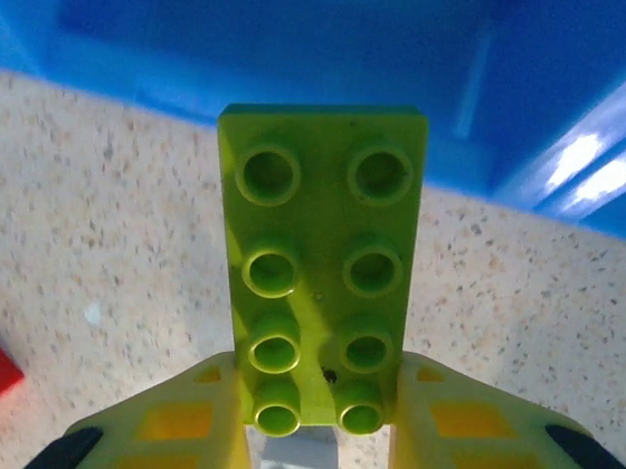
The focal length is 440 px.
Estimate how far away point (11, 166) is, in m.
0.182
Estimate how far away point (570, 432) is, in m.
0.060
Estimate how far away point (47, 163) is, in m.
0.182
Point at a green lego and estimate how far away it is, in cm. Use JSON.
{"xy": [321, 181], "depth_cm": 7.2}
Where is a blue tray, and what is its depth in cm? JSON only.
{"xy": [525, 18], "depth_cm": 14.0}
